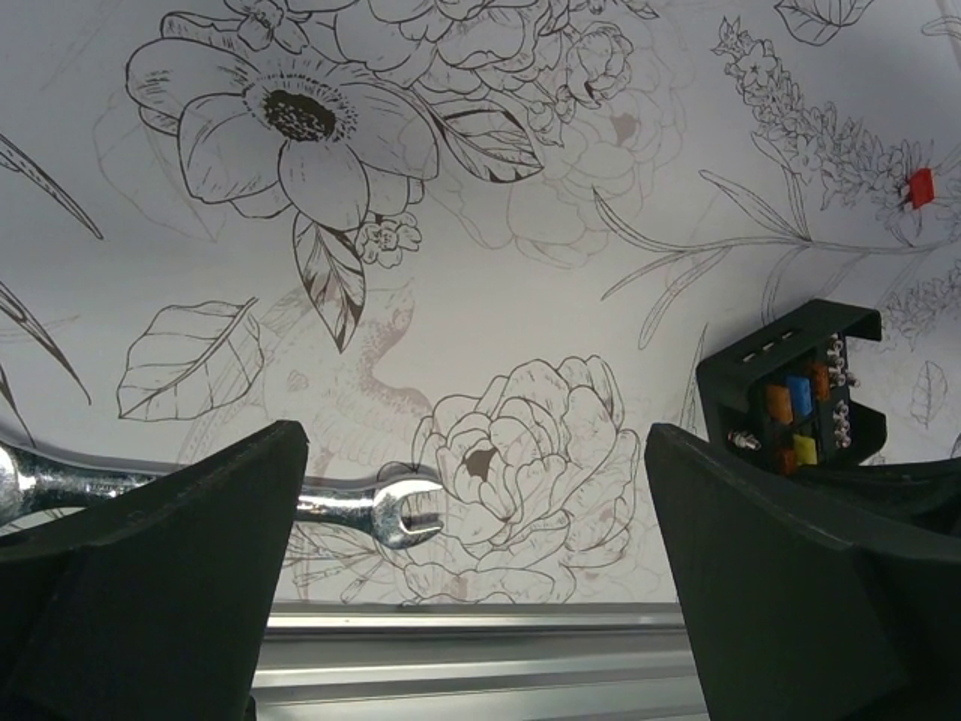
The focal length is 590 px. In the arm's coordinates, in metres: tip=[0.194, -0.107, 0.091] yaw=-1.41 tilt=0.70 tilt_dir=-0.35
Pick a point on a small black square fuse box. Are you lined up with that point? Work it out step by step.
Small black square fuse box: pixel (778, 406)
Where the gripper would land if lowered vertically: (378, 350)
Error right in the picture ≈ 0.181 m
Error up in the picture ≈ -0.039 m
Picture right, in the arm's axes = (cos(yaw), sin(yaw)) = (cos(-1.41), sin(-1.41)) = (0.160, -0.987)
Picture up, in the arm's axes = (-sin(yaw), cos(yaw)) = (0.987, 0.160)
Move = error right × picture right + error up × picture up = 0.181 × (0.160, -0.987) + (-0.039) × (0.987, 0.160) = (-0.010, -0.185) m
Target = tip + move = (0.194, -0.107) + (-0.010, -0.185) = (0.184, -0.292) m
Distance to move = √((-0.010)² + (-0.185)²) = 0.185 m
Lined up (within 0.02 m)? 0.185 ≥ 0.02, so no
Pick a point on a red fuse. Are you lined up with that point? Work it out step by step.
Red fuse: pixel (922, 181)
Where the gripper would land if lowered vertically: (378, 350)
Error right in the picture ≈ 0.300 m
Error up in the picture ≈ 0.064 m
Picture right, in the arm's axes = (cos(yaw), sin(yaw)) = (cos(-1.41), sin(-1.41)) = (0.160, -0.987)
Picture up, in the arm's axes = (-sin(yaw), cos(yaw)) = (0.987, 0.160)
Move = error right × picture right + error up × picture up = 0.300 × (0.160, -0.987) + 0.064 × (0.987, 0.160) = (0.111, -0.286) m
Target = tip + move = (0.194, -0.107) + (0.111, -0.286) = (0.305, -0.393) m
Distance to move = √(0.111² + (-0.286)²) = 0.307 m
Lined up (within 0.02 m)? 0.307 ≥ 0.02, so no
